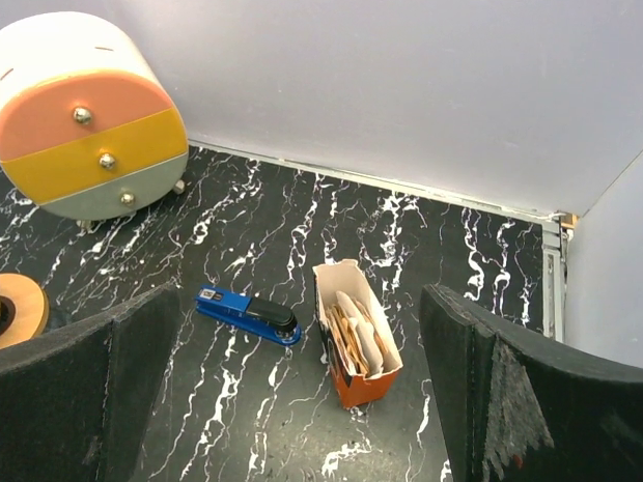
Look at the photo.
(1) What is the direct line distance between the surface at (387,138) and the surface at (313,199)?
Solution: 0.159 m
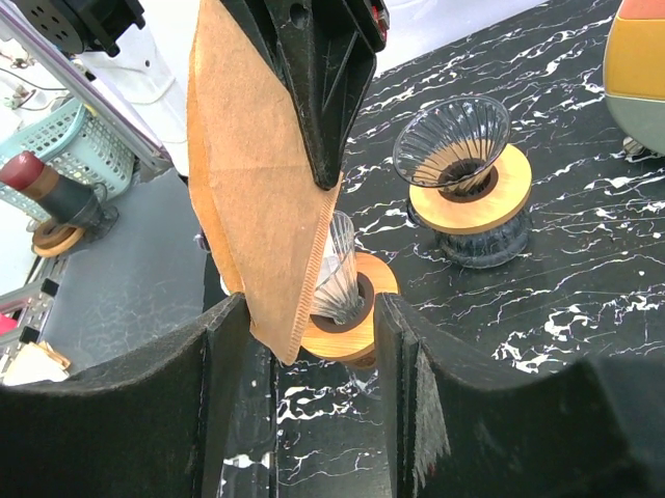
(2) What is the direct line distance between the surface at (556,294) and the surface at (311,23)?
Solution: 0.378 m
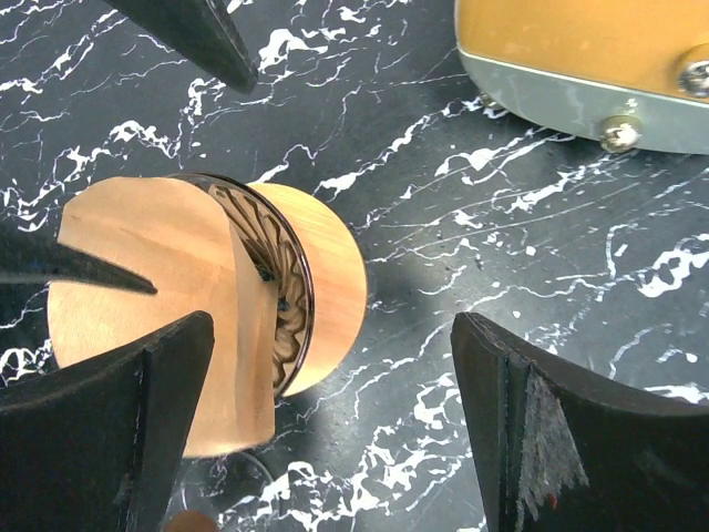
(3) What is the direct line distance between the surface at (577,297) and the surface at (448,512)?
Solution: 0.190 m
